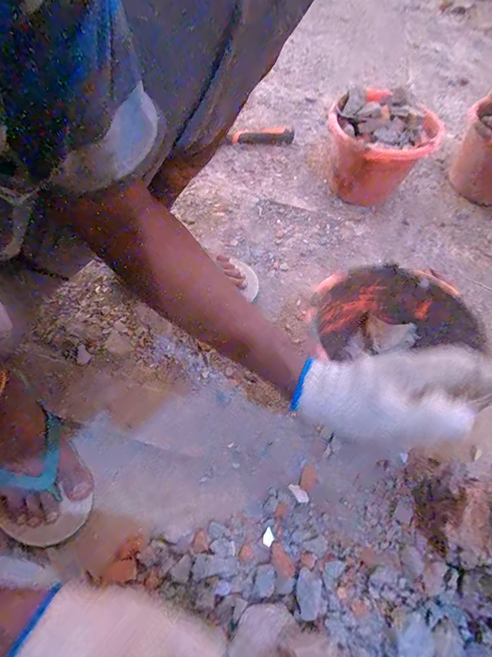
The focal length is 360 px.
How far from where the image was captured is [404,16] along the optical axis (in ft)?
4.650

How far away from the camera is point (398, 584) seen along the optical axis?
1.390ft

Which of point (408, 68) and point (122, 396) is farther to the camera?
point (408, 68)

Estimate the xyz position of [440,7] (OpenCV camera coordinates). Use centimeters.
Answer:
(73.8, -121.9, 135.5)

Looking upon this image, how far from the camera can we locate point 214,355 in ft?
2.004

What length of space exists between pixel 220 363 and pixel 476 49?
1.585 meters

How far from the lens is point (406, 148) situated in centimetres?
73.5

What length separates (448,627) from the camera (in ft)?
1.296

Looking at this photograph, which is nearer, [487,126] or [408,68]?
[487,126]

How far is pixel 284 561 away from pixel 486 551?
226mm

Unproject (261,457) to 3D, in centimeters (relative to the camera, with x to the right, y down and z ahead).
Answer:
(2.2, 19.1, 53.2)

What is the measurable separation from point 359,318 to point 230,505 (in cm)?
34.1

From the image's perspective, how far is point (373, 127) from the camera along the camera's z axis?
75.4cm

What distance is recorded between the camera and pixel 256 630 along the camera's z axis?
40.7cm

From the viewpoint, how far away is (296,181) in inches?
34.29

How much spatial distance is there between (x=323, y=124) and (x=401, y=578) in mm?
1031

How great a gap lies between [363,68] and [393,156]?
705mm

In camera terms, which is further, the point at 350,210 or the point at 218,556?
the point at 350,210

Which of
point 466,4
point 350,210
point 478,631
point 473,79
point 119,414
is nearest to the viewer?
point 478,631

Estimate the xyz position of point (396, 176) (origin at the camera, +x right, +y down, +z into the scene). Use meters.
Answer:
(0.305, -0.309, 0.724)

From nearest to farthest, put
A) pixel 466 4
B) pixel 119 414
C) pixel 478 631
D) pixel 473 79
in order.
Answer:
pixel 478 631, pixel 119 414, pixel 473 79, pixel 466 4

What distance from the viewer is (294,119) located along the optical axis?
1.001 metres

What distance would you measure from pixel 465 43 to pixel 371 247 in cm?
111.7
